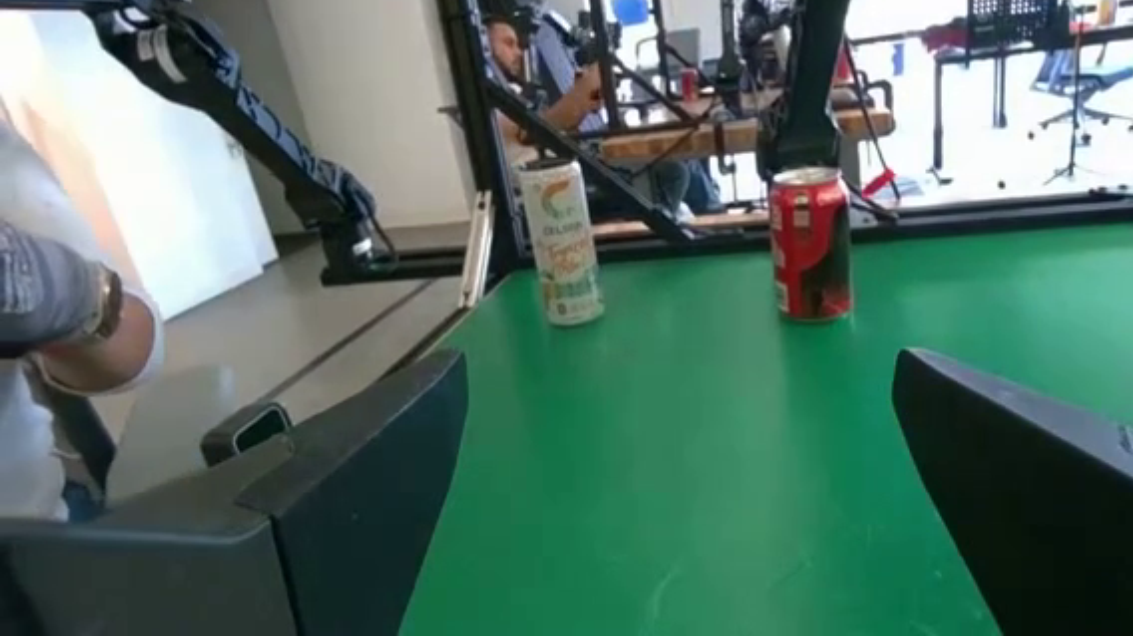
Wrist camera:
Would the red can at (808, 200) be in the half of this photo touching the neighbouring image if the neighbour went on the right?
Answer: Yes
Sweeping the white can at (555, 208) farther from the red can at (808, 200): fingers go on which side of the white can at (555, 208), left or right, in the camera view?
Answer: Right
